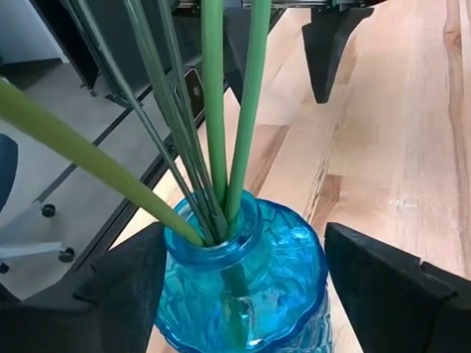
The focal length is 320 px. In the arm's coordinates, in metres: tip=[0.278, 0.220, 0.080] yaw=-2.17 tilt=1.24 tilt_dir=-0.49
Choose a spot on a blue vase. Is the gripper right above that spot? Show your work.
Blue vase: at (244, 302)
Going straight down, the gripper lands at: (251, 233)
Offset right in the picture ≈ -0.006 m
Offset up in the picture ≈ -0.022 m
Picture right, in the arm's axes = (cos(yaw), sin(yaw)) = (cos(-2.17), sin(-2.17)) = (-0.564, -0.826)
Picture up, in the arm's axes = (-sin(yaw), cos(yaw)) = (0.826, -0.564)
Move = offset right · picture right + offset up · picture up = -0.006 · (-0.564, -0.826) + (-0.022) · (0.826, -0.564) = (-0.015, 0.017) m
Target = tip + move = (0.278, 0.220) + (-0.015, 0.017) = (0.263, 0.237) m
Length of the move = √((-0.015)² + 0.017²) = 0.023 m
Lined up (within 0.02 m)? 0.023 ≥ 0.02, so no
